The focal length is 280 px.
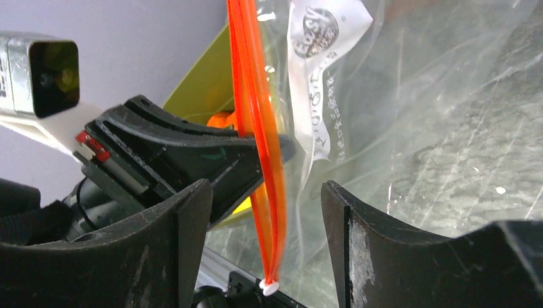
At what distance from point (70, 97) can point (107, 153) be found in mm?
51

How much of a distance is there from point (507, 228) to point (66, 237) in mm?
234

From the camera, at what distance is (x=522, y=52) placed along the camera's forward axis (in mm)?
283

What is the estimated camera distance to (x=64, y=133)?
0.159 metres

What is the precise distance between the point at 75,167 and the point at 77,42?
0.259m

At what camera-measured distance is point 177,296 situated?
99 millimetres

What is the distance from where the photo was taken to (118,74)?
2.034 ft

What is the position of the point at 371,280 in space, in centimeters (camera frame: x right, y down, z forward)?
(2.6, 3.4, 7.4)

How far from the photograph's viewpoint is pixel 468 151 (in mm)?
308

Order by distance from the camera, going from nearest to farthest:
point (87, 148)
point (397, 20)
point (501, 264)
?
point (501, 264) < point (87, 148) < point (397, 20)

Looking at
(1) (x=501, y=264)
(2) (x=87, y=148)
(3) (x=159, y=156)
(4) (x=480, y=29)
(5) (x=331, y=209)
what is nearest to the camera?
(1) (x=501, y=264)

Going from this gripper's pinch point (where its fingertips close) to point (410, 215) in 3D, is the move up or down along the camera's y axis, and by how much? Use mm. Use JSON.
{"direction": "down", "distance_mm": 60}

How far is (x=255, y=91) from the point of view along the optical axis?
125 mm

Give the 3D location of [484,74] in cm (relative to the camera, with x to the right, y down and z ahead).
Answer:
(23.0, -8.6, 30.4)

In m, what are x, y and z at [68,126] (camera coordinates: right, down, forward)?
(-0.124, -0.016, 0.164)

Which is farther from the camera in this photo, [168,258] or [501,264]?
[168,258]

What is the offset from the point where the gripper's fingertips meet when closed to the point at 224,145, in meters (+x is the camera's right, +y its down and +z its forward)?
(-0.029, -0.023, 0.036)

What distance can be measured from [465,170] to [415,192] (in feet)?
0.201

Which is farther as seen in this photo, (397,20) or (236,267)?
(236,267)

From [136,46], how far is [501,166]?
714mm

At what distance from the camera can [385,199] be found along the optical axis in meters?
0.374

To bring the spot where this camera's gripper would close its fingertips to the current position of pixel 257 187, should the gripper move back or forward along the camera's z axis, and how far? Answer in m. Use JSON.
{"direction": "forward", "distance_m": 0.048}

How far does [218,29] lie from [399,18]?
54.7cm

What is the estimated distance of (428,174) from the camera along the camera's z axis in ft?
1.106

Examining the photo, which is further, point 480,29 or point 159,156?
point 480,29

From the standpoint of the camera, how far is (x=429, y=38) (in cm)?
35.3

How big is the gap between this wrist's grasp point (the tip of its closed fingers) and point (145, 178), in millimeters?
76
